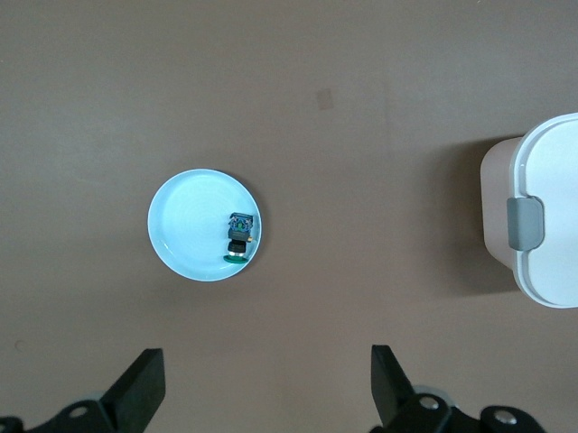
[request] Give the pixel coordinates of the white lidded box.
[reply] <542, 216>
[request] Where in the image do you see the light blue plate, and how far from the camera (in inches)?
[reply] <184, 220>, 22.8 inches
